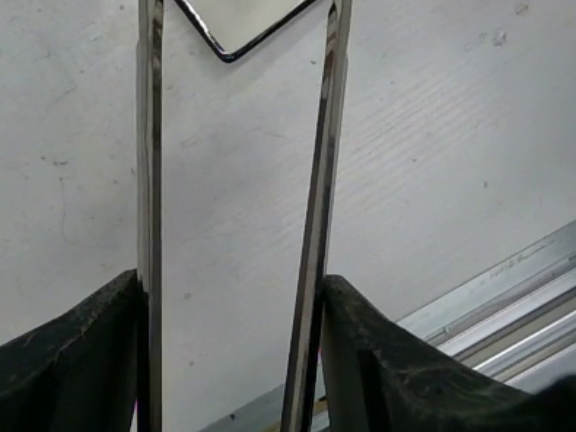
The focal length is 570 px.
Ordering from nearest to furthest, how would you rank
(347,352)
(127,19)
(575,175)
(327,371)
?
1. (347,352)
2. (327,371)
3. (127,19)
4. (575,175)

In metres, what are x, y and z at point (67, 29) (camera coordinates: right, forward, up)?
(-0.096, 0.243, 0.081)

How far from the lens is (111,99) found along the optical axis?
253 mm

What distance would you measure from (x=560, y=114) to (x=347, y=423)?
23.1 cm

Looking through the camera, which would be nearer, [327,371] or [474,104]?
[327,371]

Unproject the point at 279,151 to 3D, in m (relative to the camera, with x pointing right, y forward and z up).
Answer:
(-0.004, 0.269, 0.030)

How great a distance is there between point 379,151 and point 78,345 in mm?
204

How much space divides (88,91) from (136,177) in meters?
0.044

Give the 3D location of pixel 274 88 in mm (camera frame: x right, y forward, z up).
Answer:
(-6, 260, 58)

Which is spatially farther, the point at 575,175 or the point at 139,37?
the point at 575,175

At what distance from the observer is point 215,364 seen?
0.969 feet

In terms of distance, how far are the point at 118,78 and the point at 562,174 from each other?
0.217m

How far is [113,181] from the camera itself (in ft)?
0.863

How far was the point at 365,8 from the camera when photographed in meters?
0.256

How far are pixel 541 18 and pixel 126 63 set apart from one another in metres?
0.189

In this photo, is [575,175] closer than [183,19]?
No

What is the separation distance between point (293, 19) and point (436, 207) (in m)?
0.113

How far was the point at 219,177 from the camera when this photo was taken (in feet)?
0.882

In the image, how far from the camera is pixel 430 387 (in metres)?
0.077

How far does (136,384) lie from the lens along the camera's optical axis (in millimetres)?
135

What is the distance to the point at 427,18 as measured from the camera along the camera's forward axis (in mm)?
260

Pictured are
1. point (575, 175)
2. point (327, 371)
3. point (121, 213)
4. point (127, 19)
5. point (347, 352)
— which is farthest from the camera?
point (575, 175)

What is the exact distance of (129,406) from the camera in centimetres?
12.5
